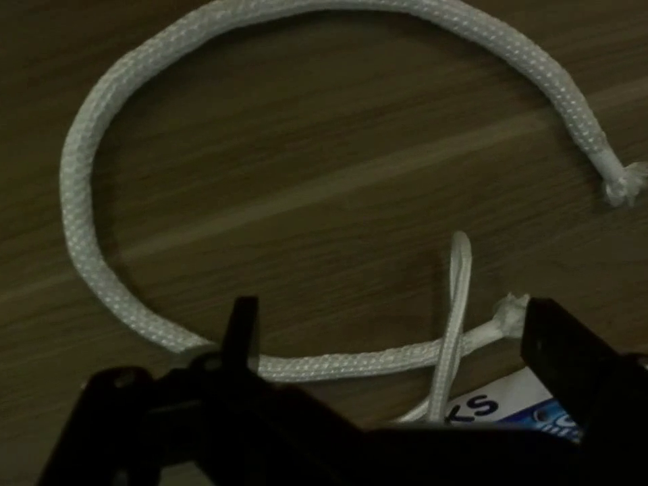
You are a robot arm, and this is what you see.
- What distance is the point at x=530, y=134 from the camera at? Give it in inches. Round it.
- 11 in
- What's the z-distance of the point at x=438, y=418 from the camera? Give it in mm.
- 300 mm
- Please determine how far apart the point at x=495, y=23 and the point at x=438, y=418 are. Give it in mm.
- 220 mm
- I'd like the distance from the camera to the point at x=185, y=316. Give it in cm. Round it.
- 27 cm
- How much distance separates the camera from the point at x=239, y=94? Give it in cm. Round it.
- 24 cm
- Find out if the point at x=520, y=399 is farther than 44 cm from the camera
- no
